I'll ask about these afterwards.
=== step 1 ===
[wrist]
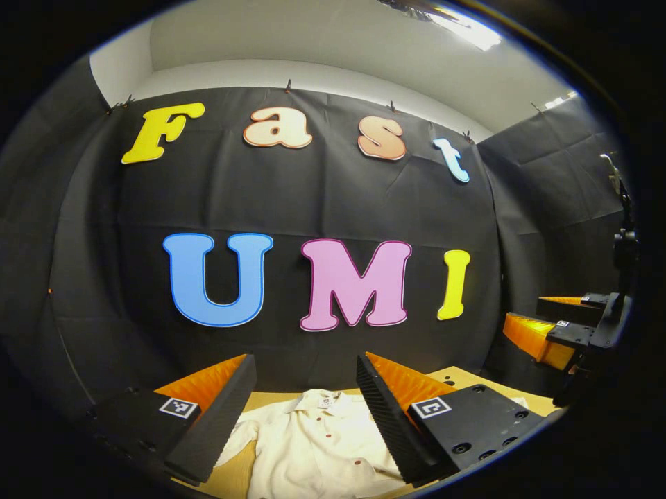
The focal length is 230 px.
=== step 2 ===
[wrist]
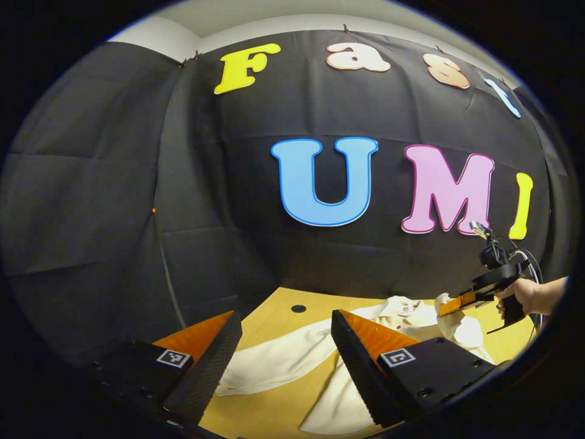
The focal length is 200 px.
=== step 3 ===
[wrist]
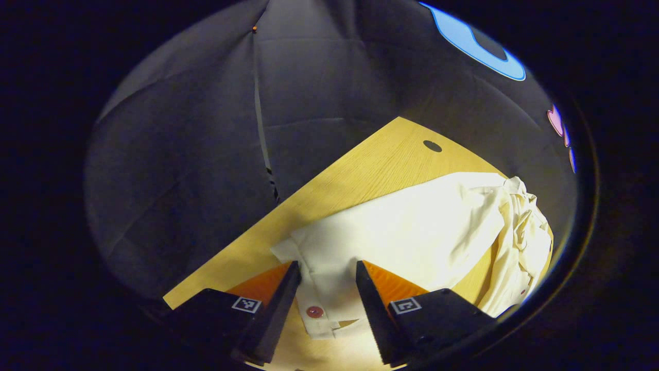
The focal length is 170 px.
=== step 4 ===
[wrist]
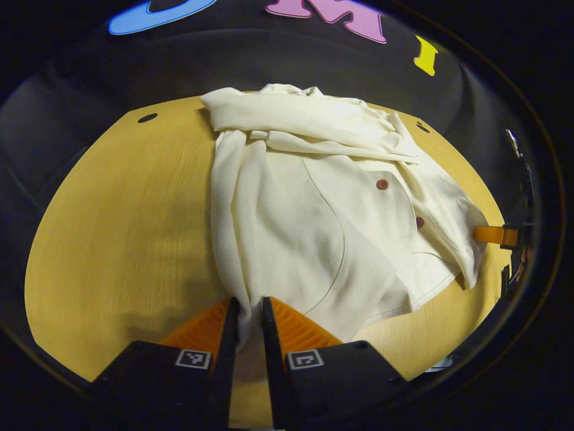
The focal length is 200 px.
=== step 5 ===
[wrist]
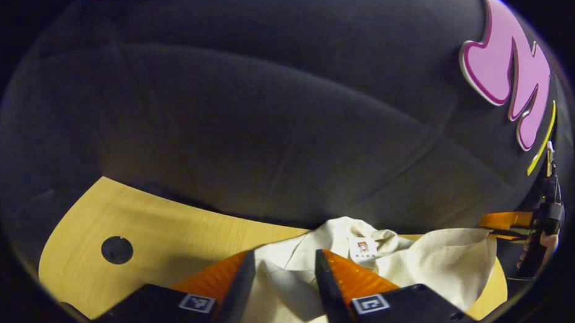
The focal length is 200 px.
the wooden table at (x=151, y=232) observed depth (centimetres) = 23
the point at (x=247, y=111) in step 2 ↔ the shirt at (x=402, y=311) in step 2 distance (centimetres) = 99
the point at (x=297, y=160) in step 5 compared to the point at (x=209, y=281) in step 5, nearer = point at (x=209, y=281) in step 5
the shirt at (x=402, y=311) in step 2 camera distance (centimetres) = 53
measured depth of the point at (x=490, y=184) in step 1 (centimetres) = 85
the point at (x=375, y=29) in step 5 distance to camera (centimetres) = 10
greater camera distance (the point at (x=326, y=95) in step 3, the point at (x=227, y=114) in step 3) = point at (x=326, y=95) in step 3
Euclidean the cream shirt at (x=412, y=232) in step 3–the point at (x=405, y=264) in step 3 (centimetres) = 5
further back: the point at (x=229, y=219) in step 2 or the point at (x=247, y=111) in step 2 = point at (x=229, y=219) in step 2
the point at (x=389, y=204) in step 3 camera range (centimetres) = 20
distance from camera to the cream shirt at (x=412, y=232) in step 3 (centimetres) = 18
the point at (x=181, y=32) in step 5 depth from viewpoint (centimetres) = 10
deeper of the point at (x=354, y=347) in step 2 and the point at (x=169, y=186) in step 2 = point at (x=169, y=186) in step 2
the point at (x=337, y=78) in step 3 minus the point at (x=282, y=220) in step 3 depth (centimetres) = 23
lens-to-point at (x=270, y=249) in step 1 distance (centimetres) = 62
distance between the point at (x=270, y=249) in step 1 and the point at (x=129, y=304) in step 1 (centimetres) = 57
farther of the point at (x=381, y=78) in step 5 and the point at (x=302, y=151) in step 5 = point at (x=302, y=151) in step 5
